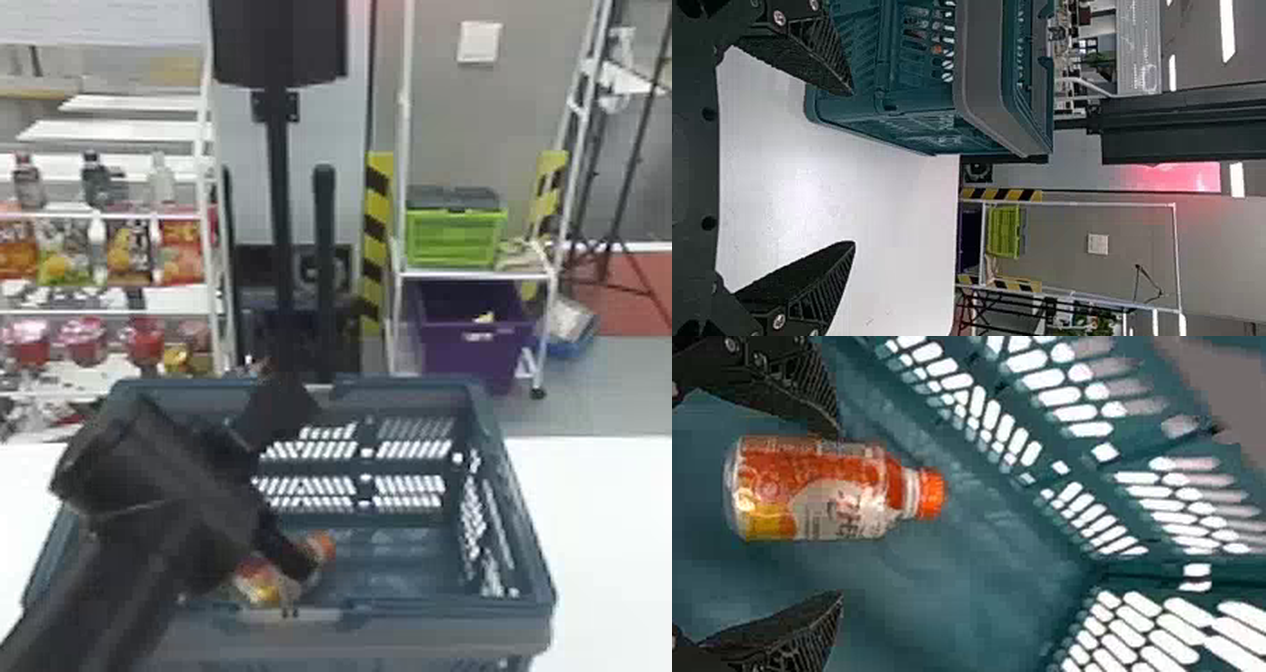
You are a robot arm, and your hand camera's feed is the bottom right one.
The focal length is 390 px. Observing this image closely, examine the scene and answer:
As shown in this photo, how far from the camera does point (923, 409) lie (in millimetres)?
331

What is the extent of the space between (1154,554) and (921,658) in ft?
0.663

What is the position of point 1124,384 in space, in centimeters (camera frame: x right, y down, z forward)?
(7.6, -5.8, 18.8)

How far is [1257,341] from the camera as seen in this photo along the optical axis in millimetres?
138

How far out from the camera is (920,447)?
1.093ft

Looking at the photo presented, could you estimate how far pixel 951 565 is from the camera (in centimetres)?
33.1

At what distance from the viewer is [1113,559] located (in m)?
0.348

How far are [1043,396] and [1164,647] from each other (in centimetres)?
18.6

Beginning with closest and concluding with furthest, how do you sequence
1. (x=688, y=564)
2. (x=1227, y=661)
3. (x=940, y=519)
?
(x=1227, y=661)
(x=688, y=564)
(x=940, y=519)

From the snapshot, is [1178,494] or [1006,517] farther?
[1006,517]

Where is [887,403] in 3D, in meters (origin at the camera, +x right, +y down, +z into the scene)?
(-0.066, -0.082, 0.327)

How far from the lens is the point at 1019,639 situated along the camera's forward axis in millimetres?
344

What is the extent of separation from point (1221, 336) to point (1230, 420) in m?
0.041

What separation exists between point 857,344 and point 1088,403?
19.5 centimetres

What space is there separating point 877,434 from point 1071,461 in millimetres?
158

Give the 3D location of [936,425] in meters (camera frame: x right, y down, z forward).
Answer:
(-0.027, -0.066, 0.335)

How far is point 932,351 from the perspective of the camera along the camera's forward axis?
26.1 centimetres

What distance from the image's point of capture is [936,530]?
0.330 metres

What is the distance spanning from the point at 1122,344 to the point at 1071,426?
7.2 centimetres

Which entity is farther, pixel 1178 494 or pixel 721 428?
pixel 721 428

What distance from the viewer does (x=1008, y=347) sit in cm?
21.7

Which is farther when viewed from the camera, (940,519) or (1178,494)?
(940,519)

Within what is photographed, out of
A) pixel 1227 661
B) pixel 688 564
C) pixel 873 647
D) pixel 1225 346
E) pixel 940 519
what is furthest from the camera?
pixel 940 519
